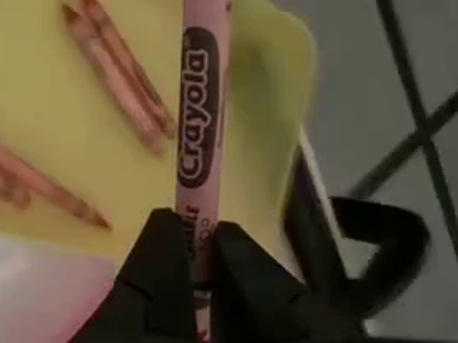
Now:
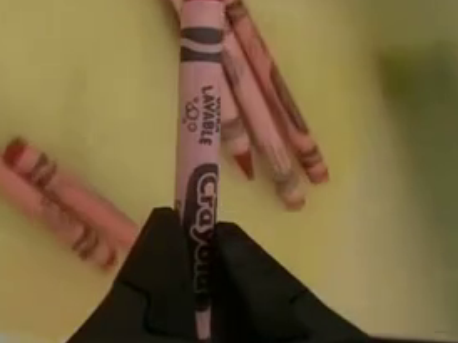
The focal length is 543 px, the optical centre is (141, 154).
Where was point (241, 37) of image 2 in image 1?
[108, 42]
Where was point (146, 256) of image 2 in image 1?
on the gripper
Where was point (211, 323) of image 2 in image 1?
on the gripper
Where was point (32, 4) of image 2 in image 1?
out of view
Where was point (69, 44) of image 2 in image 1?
out of view
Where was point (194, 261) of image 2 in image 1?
on the gripper
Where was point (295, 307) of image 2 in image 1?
on the gripper
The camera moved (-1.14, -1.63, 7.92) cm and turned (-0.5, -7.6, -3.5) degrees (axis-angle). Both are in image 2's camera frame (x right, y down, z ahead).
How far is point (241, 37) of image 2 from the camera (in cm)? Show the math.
Same point in image 1: (108, 42)
Lens distortion: small
With the camera's turn undone = (108, 42) rotated by (0.5, 7.6, 3.5) degrees = (187, 37)
Disparity in x = 187 − 241 = -54 px
Pixels from centre = 187 − 141 = 46 px
Depth = (focal length × move right − pixels from centre × move ahead) / disparity = (543 × (-1.14) − 46 × 7.92) / (-54) = (-619.02 − 364.32) / (-54) = -983.34 / (-54) = 18.2 cm
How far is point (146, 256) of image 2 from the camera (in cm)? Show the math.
Same point in image 1: it moves with the camera, so can't triangulate
Depth ≈ 8.5 cm
